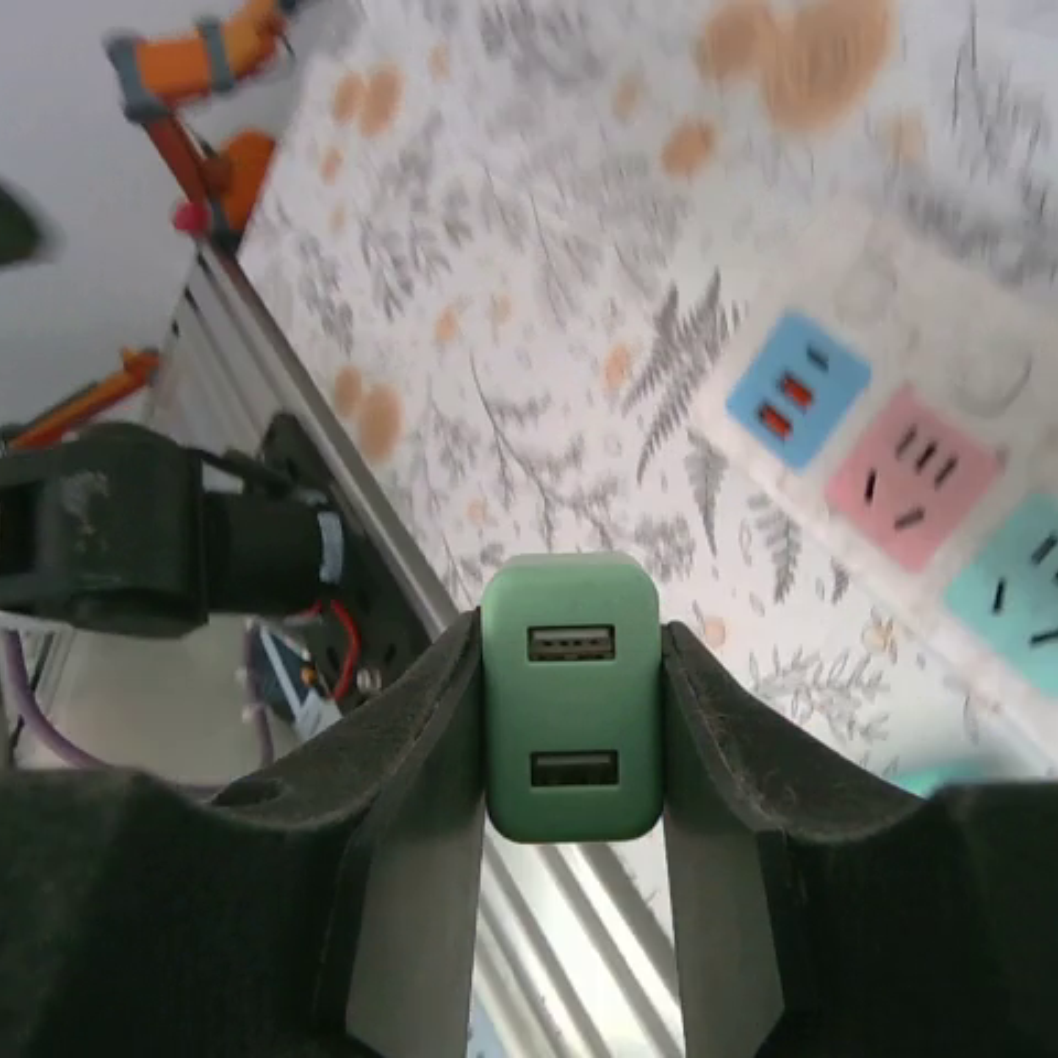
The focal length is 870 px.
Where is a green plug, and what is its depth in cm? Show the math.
Location: (571, 761)
Endpoints: (569, 556), (574, 840)
Size in pixels = √((574 - 569)² + (840 - 556)²) = 284 px
Actual size ≈ 4.0 cm
Distance from the camera = focal length × actual size / size in pixels = 870 × 4.0 / 284 = 12.3 cm
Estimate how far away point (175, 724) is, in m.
0.60
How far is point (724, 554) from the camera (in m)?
0.29
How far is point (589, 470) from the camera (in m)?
0.34
